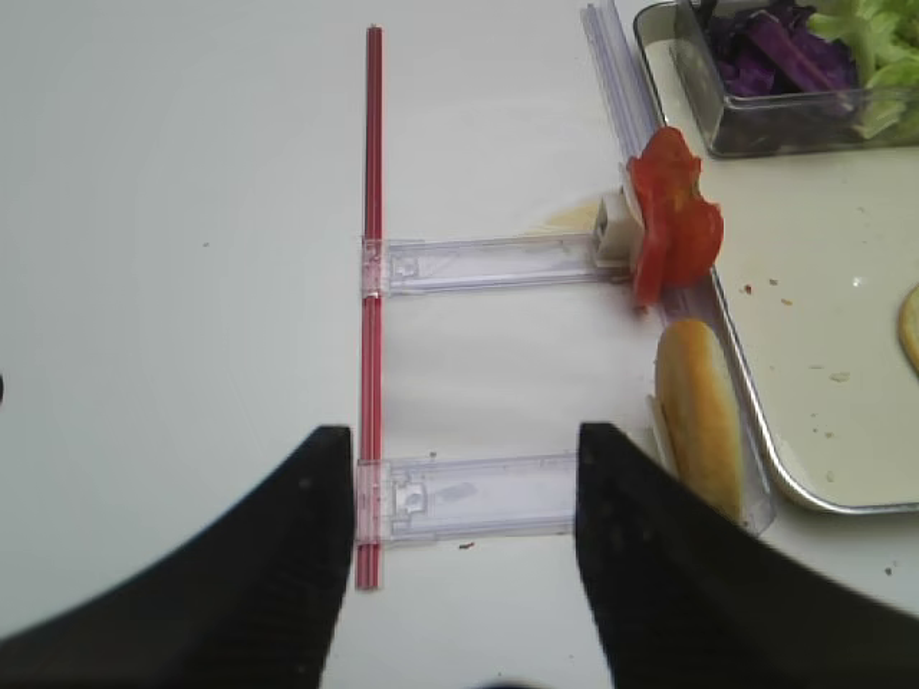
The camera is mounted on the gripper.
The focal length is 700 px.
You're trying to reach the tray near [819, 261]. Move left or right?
Right, no doubt.
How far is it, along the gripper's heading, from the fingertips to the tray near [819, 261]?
About 278 mm.
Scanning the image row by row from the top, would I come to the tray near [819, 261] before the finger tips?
Yes.
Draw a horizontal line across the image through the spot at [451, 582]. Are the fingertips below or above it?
The fingertips appear above the spot at [451, 582] in the image.
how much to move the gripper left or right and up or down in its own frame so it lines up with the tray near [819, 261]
Go 204 mm to the right and 50 mm down.
